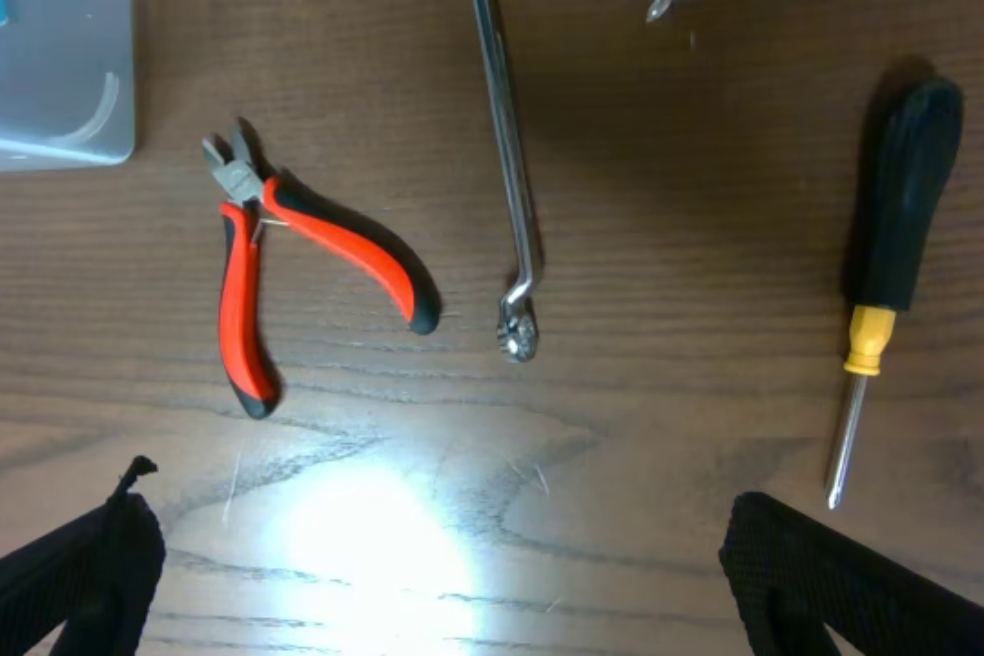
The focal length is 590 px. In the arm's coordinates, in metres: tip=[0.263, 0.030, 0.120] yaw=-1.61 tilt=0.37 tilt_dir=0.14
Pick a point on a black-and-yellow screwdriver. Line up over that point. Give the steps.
Black-and-yellow screwdriver: pixel (910, 166)
Spot straight below the gripper: (463, 395)
Gap right in the picture ≈ 0.147 m
Gap up in the picture ≈ 0.082 m
Picture right, in the arm's axes = (cos(yaw), sin(yaw)) = (cos(-1.61), sin(-1.61)) = (-0.039, -0.999)
Picture up, in the arm's axes = (-sin(yaw), cos(yaw)) = (0.999, -0.039)
Move = gap right * picture right + gap up * picture up = 0.147 * (-0.039, -0.999) + 0.082 * (0.999, -0.039) = (0.076, -0.150) m
Target = tip + move = (0.263, 0.030) + (0.076, -0.150) = (0.339, -0.120) m
Length of the move = sqrt(0.076^2 + (-0.150)^2) = 0.168 m
Lined up before moving (within 0.02 m)? 0.168 >= 0.02, so no
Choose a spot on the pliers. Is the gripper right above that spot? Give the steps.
Pliers: pixel (352, 235)
Spot straight below the gripper: (463, 395)
Gap right in the picture ≈ -0.040 m
Gap up in the picture ≈ 0.059 m
Picture right, in the arm's axes = (cos(yaw), sin(yaw)) = (cos(-1.61), sin(-1.61)) = (-0.039, -0.999)
Picture up, in the arm's axes = (-sin(yaw), cos(yaw)) = (0.999, -0.039)
Move = gap right * picture right + gap up * picture up = -0.040 * (-0.039, -0.999) + 0.059 * (0.999, -0.039) = (0.061, 0.038) m
Target = tip + move = (0.263, 0.030) + (0.061, 0.038) = (0.324, 0.068) m
Length of the move = sqrt(0.061^2 + 0.038^2) = 0.072 m
Lined up (within 0.02 m)? 0.072 >= 0.02, so no
